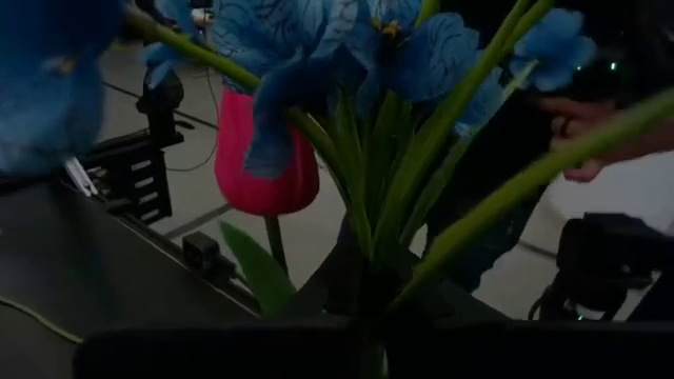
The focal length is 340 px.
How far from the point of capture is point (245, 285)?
452 mm

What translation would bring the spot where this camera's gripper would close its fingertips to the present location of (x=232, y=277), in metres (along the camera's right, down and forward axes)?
(-0.159, 0.099, 0.364)

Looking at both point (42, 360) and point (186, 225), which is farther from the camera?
point (186, 225)

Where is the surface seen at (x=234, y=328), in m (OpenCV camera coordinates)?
(-0.011, 0.014, 0.035)

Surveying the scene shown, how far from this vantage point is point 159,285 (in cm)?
44.7

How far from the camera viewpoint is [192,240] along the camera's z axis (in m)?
0.460

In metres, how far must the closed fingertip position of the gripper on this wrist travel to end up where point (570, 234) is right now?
0.416

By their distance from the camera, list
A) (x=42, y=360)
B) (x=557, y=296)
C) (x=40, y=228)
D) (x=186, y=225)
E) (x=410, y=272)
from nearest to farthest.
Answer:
(x=410, y=272) → (x=42, y=360) → (x=557, y=296) → (x=40, y=228) → (x=186, y=225)

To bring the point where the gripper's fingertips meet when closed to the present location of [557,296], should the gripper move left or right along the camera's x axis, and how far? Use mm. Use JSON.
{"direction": "right", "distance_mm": 278}

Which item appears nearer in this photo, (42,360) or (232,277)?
(42,360)

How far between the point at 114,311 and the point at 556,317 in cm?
55.7

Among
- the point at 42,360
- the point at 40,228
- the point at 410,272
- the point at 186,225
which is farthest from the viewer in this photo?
the point at 186,225

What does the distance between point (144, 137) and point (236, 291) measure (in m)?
0.562

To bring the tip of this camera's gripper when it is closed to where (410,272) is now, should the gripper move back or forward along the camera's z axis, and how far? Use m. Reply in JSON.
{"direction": "back", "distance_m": 0.033}

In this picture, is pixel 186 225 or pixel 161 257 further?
pixel 186 225

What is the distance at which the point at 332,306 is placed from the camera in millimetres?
63

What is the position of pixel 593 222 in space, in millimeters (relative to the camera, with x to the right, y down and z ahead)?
(299, 35, 396)

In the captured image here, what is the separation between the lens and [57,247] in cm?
48.9

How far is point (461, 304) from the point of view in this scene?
0.062m

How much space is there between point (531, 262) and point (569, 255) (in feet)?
4.571

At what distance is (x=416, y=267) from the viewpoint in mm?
79

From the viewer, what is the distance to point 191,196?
223.7cm

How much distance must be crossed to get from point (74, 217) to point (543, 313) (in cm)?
73.0

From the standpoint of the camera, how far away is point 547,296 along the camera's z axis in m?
0.464

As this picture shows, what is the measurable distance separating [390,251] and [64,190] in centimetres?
74.1

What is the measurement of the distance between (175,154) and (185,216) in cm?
95.2

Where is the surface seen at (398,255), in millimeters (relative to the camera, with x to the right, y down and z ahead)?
(15, 16, 87)
